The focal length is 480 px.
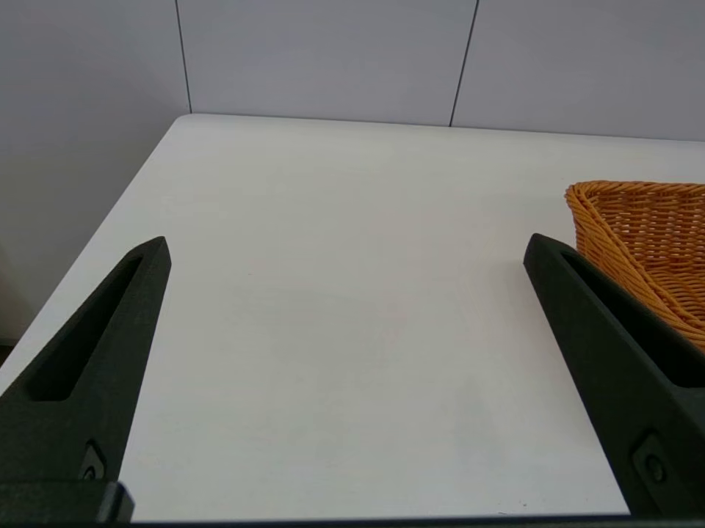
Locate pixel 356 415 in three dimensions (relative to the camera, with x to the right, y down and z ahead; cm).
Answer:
(0.2, 10.5, 32.9)

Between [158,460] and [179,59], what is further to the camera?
[179,59]

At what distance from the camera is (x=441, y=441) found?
0.32m

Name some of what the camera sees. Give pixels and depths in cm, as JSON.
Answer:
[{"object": "basket", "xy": [688, 264], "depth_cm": 48.2}]

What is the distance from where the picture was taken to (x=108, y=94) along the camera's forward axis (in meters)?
0.69

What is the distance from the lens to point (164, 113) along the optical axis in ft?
2.32

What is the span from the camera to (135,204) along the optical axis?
19.68 inches

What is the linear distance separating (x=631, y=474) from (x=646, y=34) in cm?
76.0

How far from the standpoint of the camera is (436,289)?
442mm

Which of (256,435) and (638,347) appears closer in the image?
(638,347)

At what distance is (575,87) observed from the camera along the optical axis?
27.97 inches

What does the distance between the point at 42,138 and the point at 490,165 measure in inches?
27.19

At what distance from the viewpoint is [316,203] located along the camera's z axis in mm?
536

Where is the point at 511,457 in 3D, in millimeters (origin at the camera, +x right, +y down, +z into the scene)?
(104, 128, 317)

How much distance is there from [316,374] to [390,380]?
5.5 centimetres

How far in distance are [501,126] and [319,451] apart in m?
0.60

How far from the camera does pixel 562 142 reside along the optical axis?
73.1 centimetres

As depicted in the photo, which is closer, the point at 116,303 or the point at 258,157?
the point at 116,303
